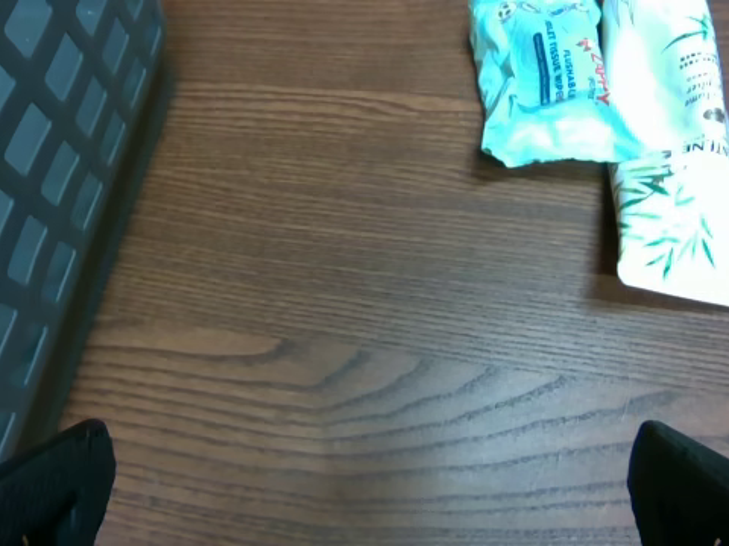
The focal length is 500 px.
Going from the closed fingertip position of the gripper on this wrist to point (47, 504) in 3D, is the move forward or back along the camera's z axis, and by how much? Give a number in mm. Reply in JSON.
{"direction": "back", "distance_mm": 18}

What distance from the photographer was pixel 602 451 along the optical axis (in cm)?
21.4

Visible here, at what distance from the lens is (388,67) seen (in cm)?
31.0

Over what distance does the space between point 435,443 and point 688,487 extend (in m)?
0.158

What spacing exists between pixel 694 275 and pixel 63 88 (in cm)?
28.5

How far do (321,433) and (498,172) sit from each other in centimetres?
16.7

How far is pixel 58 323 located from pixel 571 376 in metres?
0.233

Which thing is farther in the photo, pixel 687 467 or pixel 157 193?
pixel 157 193

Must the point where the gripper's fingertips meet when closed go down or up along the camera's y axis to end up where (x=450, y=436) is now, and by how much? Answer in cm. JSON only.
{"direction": "down", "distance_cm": 4.0}

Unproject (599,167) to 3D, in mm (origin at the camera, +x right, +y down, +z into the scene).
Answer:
(128, -58, 268)

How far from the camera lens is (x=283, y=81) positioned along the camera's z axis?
31.5 centimetres

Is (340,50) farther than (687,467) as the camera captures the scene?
Yes

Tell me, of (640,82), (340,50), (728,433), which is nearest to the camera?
(728,433)

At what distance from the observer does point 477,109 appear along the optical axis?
0.291 metres

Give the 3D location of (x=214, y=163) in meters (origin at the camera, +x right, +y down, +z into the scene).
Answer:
(-0.090, -0.066, 0.295)

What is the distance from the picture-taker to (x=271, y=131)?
30.0 cm

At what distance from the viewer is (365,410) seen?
23.1 cm

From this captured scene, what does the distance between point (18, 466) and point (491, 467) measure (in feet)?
0.616

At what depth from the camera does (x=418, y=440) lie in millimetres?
223

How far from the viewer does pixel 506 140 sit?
9.98 inches

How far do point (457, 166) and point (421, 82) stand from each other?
0.065m

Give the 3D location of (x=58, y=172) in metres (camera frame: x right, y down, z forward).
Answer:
(-0.127, -0.042, 0.203)

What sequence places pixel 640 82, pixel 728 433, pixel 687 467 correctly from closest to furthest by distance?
pixel 687 467
pixel 728 433
pixel 640 82

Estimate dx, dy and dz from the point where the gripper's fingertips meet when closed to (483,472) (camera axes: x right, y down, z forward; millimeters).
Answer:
(53, 54, 120)

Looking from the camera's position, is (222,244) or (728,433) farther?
(222,244)

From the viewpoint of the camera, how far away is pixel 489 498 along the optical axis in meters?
0.211

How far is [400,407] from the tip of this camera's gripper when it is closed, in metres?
0.139
